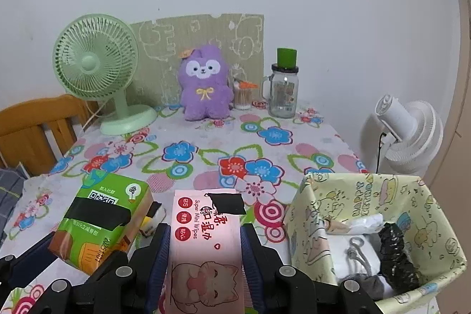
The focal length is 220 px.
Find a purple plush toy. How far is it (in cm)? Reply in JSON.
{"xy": [204, 82], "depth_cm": 52.9}
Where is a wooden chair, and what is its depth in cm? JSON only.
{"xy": [25, 134], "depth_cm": 70.0}
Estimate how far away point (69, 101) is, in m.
0.625
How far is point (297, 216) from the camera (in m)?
0.221
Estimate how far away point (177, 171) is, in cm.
40.2
